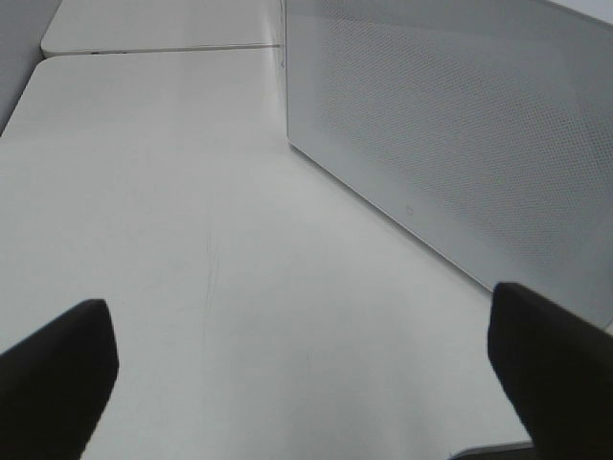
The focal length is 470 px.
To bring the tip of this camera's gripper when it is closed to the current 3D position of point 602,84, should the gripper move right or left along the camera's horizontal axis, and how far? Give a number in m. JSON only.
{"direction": "right", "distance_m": 0.155}

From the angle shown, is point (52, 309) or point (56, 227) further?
point (56, 227)

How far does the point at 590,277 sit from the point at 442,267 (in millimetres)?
132

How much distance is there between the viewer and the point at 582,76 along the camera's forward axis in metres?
0.254

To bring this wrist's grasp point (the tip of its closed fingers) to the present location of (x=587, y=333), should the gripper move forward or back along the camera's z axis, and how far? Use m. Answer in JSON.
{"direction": "back", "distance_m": 0.029}

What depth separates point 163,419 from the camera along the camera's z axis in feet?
1.137

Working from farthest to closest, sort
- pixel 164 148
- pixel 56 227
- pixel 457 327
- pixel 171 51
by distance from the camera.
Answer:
pixel 171 51, pixel 164 148, pixel 56 227, pixel 457 327

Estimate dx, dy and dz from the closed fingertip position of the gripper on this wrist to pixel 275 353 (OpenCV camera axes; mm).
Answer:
(-23, 83, 258)

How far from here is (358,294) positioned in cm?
41.3

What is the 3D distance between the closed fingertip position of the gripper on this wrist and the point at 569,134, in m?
0.231

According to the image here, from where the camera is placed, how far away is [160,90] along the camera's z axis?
602 millimetres

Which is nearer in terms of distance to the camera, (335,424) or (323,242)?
(335,424)

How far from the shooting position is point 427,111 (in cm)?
34.8

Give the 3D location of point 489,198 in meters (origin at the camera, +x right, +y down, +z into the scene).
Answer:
(0.135, -0.007, 0.348)

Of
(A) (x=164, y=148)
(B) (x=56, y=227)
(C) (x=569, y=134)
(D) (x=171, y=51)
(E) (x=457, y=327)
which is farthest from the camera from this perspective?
(D) (x=171, y=51)

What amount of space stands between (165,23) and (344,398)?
59.6 cm

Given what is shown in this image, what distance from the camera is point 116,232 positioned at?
1.498 ft

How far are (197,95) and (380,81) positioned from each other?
304 mm

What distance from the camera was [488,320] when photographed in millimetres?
399

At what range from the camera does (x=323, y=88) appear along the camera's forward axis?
0.425 m

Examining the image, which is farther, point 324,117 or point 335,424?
point 324,117

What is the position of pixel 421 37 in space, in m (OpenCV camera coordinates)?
(0.078, -0.114, 0.318)

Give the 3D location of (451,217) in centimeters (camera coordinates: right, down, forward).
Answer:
(12.1, 0.7, 39.1)

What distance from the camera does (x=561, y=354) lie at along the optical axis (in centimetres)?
9.2

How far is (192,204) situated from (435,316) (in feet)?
0.839

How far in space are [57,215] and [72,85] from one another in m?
0.220

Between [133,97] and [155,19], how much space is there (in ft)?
0.620
